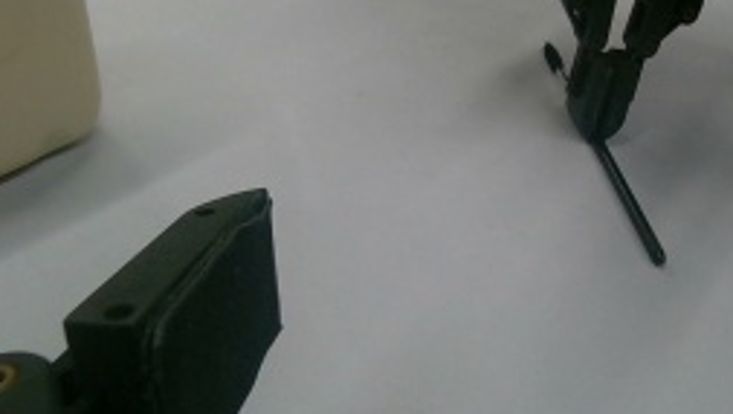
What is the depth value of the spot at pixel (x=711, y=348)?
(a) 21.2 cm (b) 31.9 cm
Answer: a
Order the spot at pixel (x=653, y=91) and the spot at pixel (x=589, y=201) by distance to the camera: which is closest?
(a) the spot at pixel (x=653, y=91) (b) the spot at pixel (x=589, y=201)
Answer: b
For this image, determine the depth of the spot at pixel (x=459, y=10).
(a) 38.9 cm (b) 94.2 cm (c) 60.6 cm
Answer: a
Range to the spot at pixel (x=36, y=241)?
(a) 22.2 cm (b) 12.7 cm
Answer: a
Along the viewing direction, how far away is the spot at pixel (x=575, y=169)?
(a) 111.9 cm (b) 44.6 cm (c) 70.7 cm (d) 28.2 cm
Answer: d
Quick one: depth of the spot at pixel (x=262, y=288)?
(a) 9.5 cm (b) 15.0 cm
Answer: a
